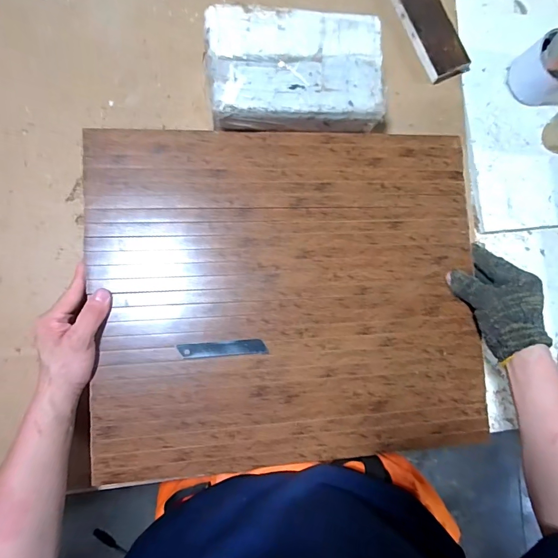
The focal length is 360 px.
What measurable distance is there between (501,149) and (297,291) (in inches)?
15.65

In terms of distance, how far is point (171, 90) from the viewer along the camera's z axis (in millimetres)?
503

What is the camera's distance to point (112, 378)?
38.2 cm

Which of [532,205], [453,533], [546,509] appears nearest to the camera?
[546,509]

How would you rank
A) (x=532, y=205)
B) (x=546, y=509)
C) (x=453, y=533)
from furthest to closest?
(x=532, y=205) → (x=453, y=533) → (x=546, y=509)

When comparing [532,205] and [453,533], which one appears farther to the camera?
[532,205]

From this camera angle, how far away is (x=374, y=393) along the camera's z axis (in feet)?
1.396

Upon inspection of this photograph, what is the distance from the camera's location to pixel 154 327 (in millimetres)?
398

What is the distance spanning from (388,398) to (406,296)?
4.95 inches

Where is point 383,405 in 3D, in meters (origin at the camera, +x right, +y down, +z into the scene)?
(0.124, 0.152, 0.426)

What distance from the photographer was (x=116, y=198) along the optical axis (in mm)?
411

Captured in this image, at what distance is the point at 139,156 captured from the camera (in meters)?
0.422

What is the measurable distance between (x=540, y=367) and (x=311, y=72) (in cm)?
40.8

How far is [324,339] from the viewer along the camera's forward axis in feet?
1.394

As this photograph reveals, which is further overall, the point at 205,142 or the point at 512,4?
the point at 512,4

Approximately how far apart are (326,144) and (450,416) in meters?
0.365

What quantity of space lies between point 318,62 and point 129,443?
1.538 feet

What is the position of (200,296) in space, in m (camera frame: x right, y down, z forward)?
(-0.090, 0.021, 0.412)

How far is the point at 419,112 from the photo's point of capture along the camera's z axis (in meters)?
0.542

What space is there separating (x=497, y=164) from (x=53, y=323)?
628 millimetres

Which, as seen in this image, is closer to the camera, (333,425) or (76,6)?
(333,425)

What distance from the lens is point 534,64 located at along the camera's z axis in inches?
21.26

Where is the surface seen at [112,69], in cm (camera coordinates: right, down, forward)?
(-21.6, -27.0, 48.6)
